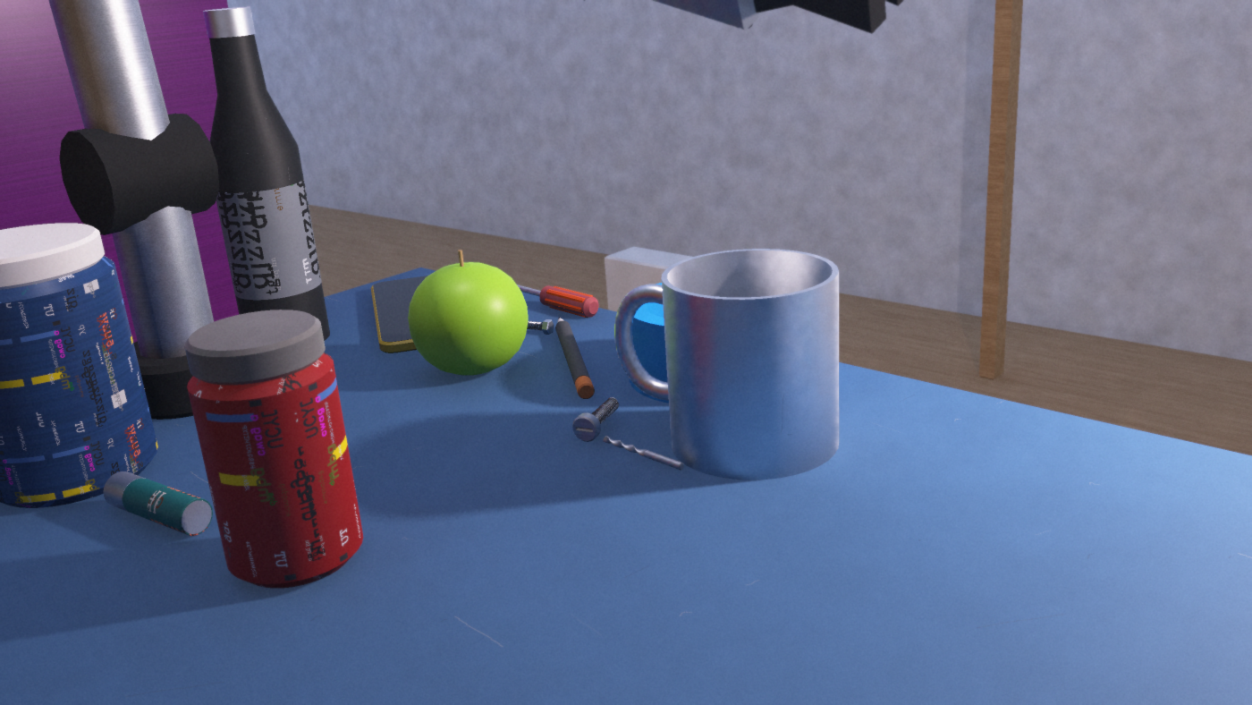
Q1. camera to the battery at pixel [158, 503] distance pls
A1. 537 mm

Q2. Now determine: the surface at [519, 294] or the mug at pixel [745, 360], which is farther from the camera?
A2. the surface at [519, 294]

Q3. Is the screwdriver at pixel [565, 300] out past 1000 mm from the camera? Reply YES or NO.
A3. NO

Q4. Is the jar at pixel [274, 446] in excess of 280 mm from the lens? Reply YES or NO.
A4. YES

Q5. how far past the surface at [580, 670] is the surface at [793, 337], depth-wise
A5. 112 mm

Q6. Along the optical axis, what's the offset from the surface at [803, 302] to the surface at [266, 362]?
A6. -76 mm

